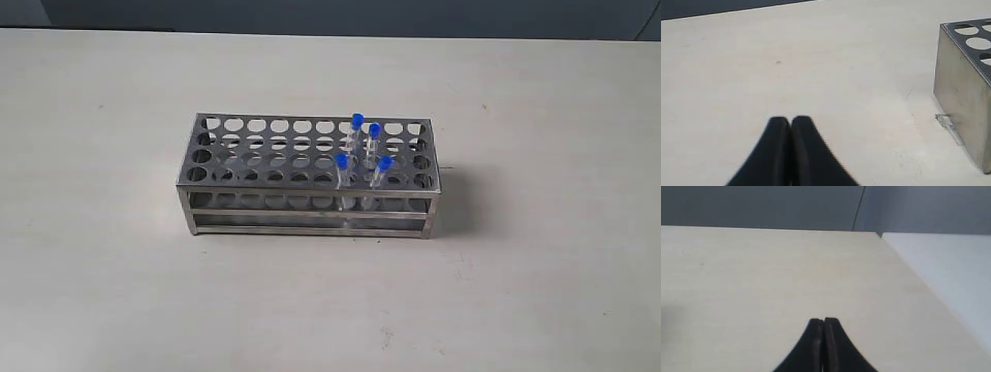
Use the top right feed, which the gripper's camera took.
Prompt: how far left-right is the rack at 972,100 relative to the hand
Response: Right 163 mm.

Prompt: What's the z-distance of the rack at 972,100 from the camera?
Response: Roughly 338 mm.

